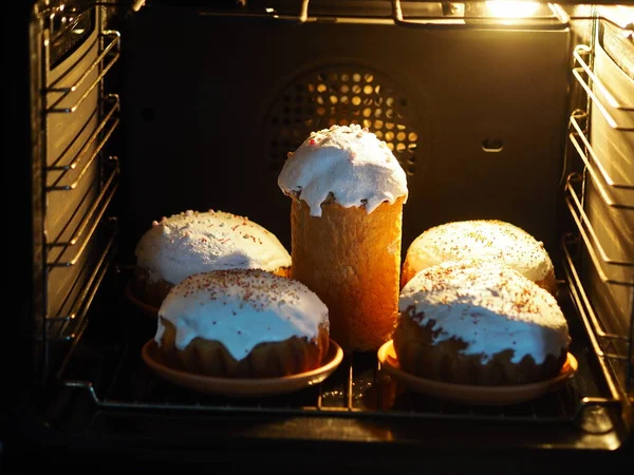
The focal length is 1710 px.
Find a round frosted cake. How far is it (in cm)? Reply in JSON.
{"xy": [243, 326], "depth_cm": 147.4}
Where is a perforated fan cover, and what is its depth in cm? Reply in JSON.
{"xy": [340, 110], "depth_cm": 171.3}
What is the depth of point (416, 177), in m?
1.727
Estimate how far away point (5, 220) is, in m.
1.377
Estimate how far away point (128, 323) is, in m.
1.660
